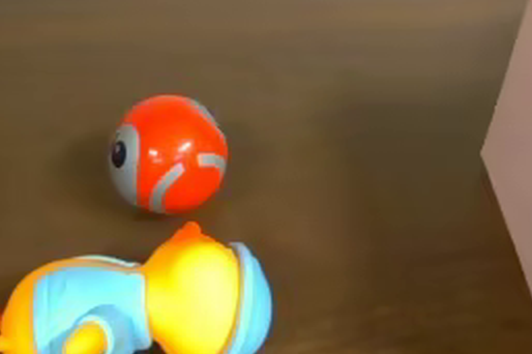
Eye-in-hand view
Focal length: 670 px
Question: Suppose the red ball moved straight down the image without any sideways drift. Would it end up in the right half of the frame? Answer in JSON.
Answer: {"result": "no"}

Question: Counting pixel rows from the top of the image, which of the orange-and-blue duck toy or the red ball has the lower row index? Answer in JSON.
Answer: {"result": "the red ball"}

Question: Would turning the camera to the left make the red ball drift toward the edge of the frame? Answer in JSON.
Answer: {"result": "no"}

